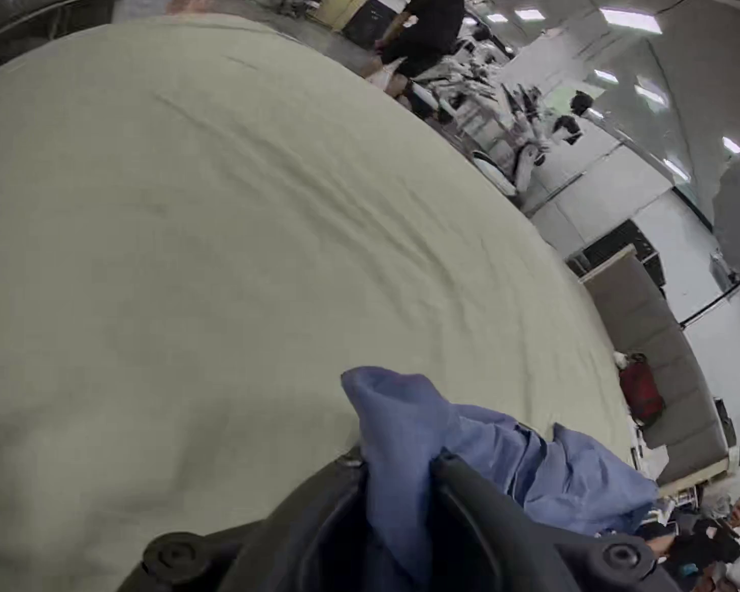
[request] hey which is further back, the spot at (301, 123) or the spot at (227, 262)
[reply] That would be the spot at (301, 123).
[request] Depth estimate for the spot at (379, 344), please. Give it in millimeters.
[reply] I'd say 198 millimeters.
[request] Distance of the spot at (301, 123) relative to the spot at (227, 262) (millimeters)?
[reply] I'd say 258 millimeters.
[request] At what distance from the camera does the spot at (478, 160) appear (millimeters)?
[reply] Approximately 2336 millimeters.
